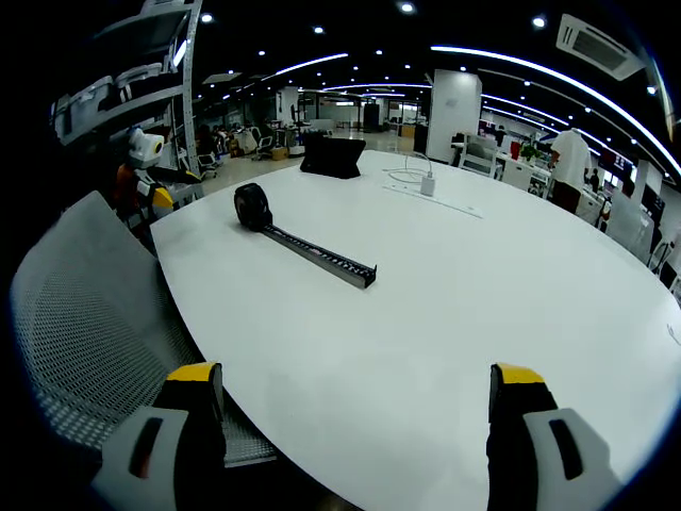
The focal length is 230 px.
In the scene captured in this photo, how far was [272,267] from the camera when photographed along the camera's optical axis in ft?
1.055

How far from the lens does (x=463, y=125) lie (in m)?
4.273

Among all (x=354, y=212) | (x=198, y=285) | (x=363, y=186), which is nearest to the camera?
(x=198, y=285)

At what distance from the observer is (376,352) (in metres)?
0.214

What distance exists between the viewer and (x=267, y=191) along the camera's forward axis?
0.609 meters

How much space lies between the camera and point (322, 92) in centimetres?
519.1

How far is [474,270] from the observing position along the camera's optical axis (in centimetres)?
32.1

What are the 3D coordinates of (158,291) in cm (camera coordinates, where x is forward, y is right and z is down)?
(28.3, -33.0, 5.2)

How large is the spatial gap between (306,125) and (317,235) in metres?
5.630

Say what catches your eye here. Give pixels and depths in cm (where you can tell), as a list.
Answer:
- case (252,205): 38.0 cm
- mesh chair (97,341)

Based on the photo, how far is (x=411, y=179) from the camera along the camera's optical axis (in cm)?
71.4

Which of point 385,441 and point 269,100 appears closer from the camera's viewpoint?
point 385,441

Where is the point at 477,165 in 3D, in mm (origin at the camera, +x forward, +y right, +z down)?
(2491, 1715, -1283)

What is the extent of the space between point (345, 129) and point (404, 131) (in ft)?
5.435

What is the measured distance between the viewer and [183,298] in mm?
260

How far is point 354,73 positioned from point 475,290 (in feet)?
24.117

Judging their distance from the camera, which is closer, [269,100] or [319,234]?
[319,234]

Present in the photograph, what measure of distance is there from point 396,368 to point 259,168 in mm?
4519
